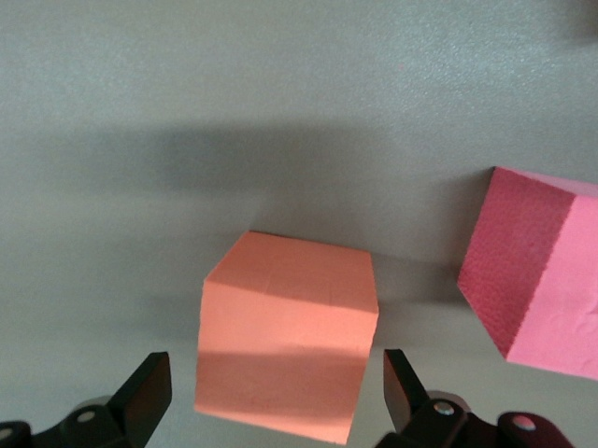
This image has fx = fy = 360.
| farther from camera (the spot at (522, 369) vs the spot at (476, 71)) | the spot at (522, 369) |
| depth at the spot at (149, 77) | 160 millimetres |
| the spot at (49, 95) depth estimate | 167 millimetres |
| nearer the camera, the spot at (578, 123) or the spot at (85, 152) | the spot at (578, 123) |
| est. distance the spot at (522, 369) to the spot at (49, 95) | 269 millimetres |
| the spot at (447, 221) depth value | 165 millimetres |
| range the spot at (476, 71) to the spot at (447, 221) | 64 millimetres |
